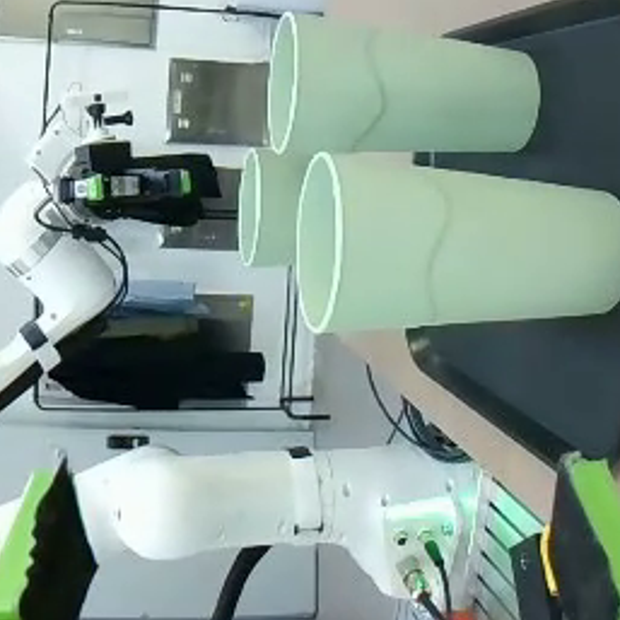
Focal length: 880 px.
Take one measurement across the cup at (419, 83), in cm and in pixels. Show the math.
Physical size ≈ 17.3 cm
Opposite edges: (268, 83), (539, 83)
Size in the image = 539 − 268 = 271 px
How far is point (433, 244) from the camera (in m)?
0.39
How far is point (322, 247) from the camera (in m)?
0.45
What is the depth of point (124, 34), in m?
4.10
